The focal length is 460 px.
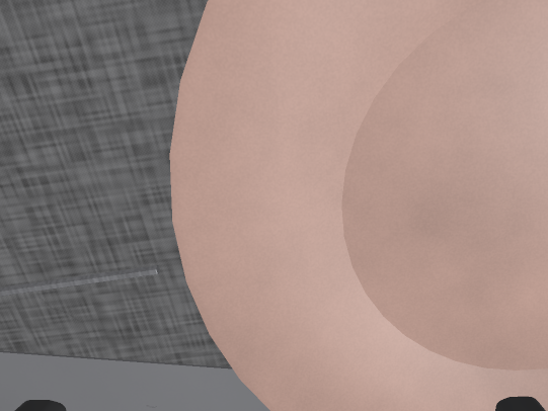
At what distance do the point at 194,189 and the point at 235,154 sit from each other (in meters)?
0.015

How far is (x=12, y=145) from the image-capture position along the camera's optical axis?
6.27 inches

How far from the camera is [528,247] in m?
0.145

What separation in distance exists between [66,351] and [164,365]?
3.8 centimetres

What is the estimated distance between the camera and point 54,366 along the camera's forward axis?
19.1 cm

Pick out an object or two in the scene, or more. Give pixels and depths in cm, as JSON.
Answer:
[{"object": "plate", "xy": [480, 206], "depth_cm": 14.2}]

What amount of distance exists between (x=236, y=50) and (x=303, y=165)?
38 millimetres

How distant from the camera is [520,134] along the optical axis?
5.22 inches

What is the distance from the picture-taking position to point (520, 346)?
0.160 metres

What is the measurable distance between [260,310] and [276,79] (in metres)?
0.073

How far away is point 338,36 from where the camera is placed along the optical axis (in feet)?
0.406

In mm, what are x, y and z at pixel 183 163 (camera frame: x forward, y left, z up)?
(133, 24, 12)

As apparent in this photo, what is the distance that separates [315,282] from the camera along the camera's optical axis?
154 mm

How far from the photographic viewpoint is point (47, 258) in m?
0.174

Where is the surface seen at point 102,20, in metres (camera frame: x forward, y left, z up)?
(0.141, 0.048, 0.053)
